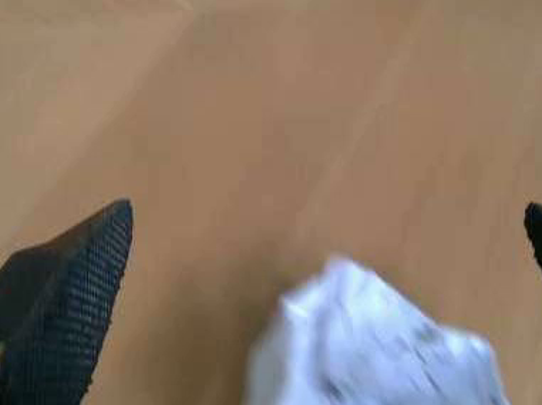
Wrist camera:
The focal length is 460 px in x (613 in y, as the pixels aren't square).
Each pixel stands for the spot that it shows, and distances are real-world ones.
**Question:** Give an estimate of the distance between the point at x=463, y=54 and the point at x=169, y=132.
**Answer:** Estimated: 22.2 centimeters.

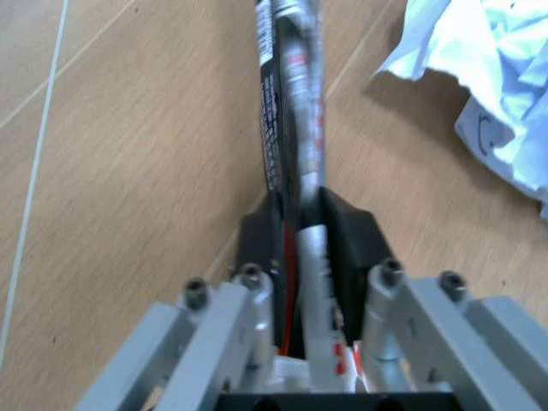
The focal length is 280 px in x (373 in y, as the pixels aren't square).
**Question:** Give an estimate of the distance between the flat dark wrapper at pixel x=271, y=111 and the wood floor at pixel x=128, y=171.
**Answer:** Estimated: 9.2 centimeters.

